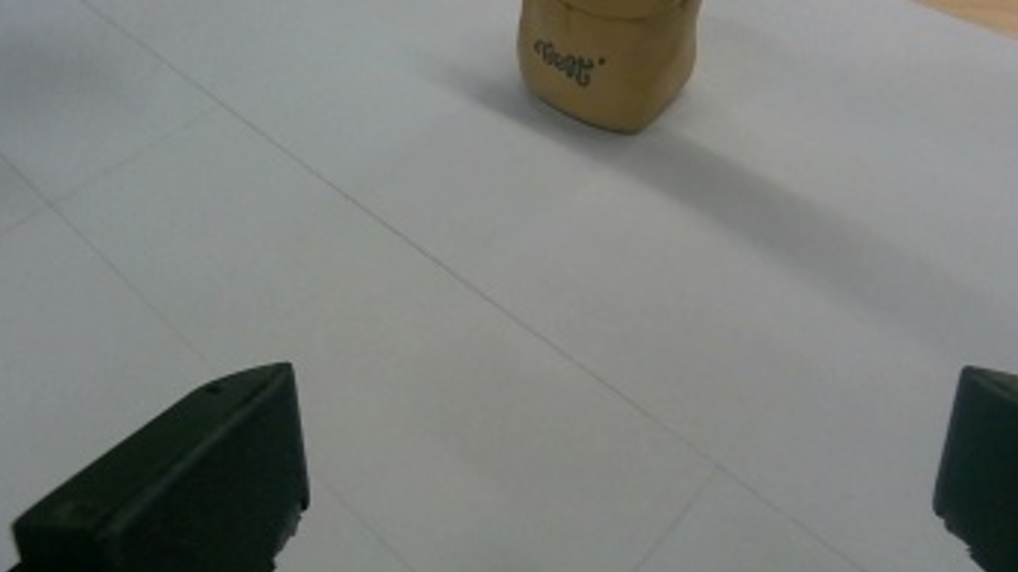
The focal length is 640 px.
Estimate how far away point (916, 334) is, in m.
0.24
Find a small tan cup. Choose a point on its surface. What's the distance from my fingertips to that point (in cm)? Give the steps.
Where the fingertips would meet: at (609, 402), depth ≈ 11.2 cm
Small tan cup: at (606, 51), depth ≈ 26.8 cm
Forward = object depth - fingertip depth = 26.8 - 11.2 = 15.6 cm
Right of the fingertips ≈ 1.1 cm
Down from the fingertips ≈ -13.6 cm
Distance = √(forward² + right² + down²) = √(15.6² + 1.1² + (-13.6)²) = 20.7 cm
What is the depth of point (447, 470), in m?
0.22
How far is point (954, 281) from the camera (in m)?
0.26
